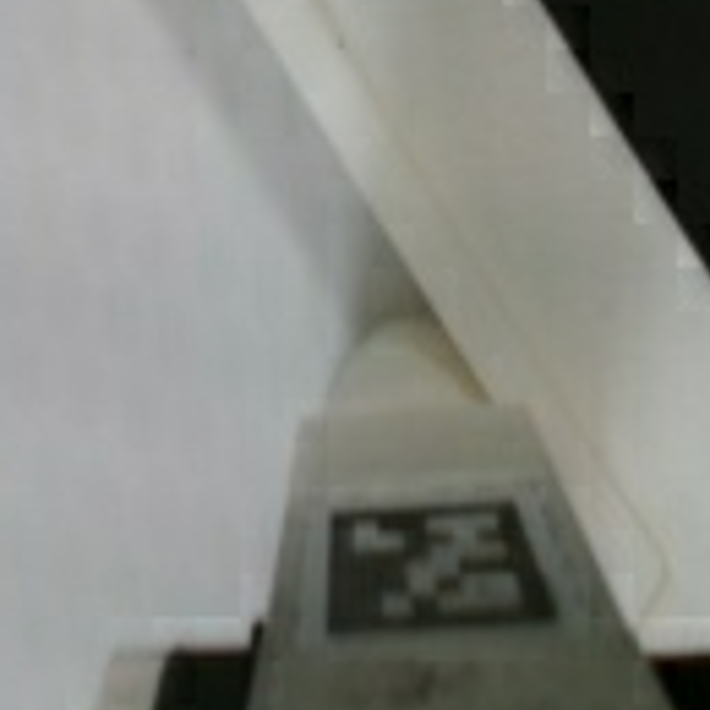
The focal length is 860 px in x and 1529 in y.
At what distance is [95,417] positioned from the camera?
0.155 metres

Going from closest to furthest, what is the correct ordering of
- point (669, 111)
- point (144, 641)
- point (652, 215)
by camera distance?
point (652, 215) < point (669, 111) < point (144, 641)

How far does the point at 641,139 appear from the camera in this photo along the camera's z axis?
0.458 feet

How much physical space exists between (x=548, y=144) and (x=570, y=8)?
0.030m

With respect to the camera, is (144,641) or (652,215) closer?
(652,215)

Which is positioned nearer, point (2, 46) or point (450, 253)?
point (450, 253)

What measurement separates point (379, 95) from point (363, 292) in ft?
0.110

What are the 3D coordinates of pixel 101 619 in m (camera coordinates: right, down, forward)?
(-0.046, 0.027, 0.160)

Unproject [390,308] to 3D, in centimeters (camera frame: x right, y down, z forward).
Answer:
(0.6, -0.4, 14.7)

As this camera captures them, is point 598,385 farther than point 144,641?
No

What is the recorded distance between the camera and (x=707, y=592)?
12.0cm

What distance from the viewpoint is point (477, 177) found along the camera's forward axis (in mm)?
116

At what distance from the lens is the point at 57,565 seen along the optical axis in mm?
159

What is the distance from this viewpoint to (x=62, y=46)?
0.485ft

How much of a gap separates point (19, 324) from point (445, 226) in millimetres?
81

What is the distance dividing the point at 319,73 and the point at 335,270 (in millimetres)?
33

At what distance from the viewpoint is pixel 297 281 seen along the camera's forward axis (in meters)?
0.148

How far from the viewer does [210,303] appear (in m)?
0.150

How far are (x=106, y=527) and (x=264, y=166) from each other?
0.047 m

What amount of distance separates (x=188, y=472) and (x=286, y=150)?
3.7cm

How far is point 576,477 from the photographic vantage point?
12.0cm

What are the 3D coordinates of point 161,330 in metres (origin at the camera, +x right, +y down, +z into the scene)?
(-0.034, -0.002, 0.152)

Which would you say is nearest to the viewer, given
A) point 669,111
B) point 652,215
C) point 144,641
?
point 652,215
